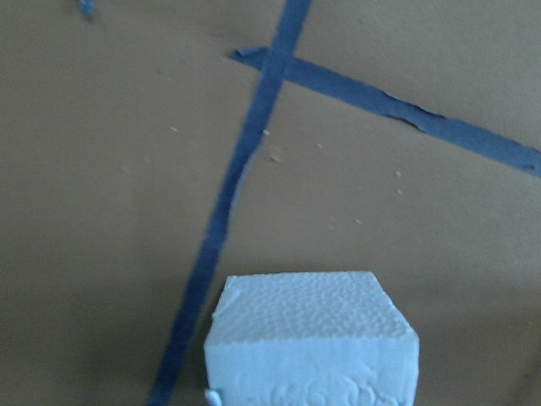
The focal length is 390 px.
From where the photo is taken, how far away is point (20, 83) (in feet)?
0.551

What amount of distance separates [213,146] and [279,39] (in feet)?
0.171

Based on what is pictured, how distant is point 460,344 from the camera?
0.173 metres

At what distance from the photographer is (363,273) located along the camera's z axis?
0.547 ft

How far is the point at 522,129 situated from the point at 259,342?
0.137 meters

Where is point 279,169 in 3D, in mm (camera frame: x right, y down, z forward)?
(3, -14, 168)

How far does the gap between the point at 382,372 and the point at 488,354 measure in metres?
0.089

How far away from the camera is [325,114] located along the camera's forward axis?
0.538 feet

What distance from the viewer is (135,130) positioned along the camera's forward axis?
0.552ft

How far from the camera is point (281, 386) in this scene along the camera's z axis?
0.380 feet

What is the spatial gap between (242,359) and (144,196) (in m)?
0.088

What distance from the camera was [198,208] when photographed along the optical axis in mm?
171

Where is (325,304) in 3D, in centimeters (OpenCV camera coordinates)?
(1.9, 3.6, 13.6)

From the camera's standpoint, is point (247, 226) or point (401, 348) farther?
point (247, 226)

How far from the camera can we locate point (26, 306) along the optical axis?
180mm

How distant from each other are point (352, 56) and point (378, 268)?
0.091 metres

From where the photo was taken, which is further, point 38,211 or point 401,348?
point 38,211

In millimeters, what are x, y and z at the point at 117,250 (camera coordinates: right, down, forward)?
(-69, 22, 175)

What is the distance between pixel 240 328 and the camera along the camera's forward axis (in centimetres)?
12.3

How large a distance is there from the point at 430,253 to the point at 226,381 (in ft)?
0.336
